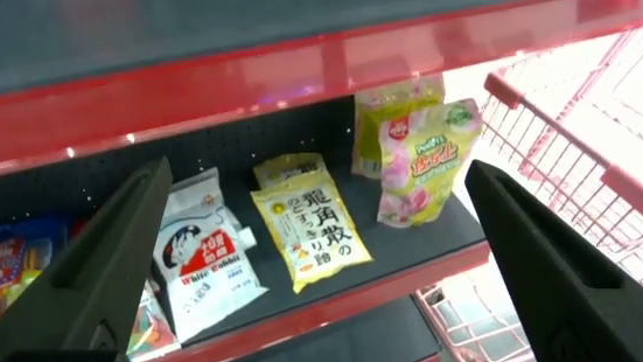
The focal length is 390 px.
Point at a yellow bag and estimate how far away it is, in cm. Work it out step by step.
Position in the image: (301, 206)
Edges: (275, 242), (346, 210)
Size in the image = sqrt((346 - 275)^2 + (242 - 210)^2) = 78 px
Real size ≈ 13.0 cm
Depth = focal length * real size / size in the image = 390 * 13.0 / 78 = 65.0 cm
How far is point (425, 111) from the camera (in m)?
0.55
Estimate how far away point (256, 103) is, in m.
0.24
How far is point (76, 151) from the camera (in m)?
0.22
